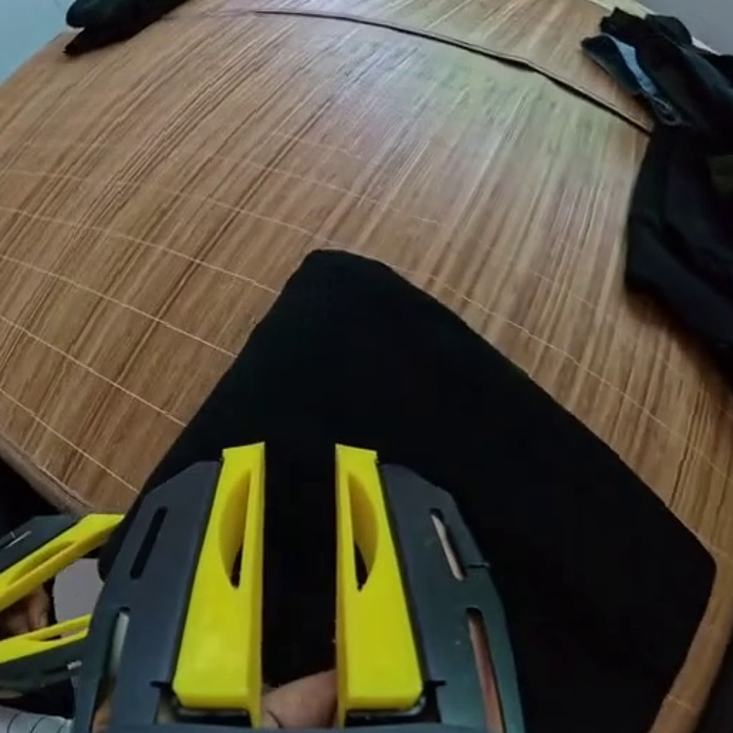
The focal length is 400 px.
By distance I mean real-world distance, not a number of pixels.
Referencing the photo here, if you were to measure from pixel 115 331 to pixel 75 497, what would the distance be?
170 mm

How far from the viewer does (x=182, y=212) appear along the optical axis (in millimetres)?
410

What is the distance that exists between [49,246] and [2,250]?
0.344ft

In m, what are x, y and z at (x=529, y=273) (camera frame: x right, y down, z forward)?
(0.161, -0.097, 0.386)

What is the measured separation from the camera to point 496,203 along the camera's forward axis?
0.42 meters

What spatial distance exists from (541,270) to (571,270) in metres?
0.04

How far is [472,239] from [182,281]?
0.29 meters

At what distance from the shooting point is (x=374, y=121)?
463mm

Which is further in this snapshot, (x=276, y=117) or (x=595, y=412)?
(x=276, y=117)

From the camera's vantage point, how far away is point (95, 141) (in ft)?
1.58

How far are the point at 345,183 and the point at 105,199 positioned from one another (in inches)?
11.83

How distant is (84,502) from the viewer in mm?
287

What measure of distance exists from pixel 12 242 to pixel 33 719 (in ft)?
1.96

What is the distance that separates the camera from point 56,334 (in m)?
0.35

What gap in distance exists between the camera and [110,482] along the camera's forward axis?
0.969 ft

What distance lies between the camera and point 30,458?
0.30 m

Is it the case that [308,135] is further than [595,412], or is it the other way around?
[308,135]

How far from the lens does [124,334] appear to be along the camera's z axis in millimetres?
351

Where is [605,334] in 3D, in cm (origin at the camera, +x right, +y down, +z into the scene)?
(23.6, -4.3, 36.6)

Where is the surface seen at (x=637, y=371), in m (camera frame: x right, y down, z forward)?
(0.269, -0.010, 0.354)

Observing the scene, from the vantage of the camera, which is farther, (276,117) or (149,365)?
(276,117)
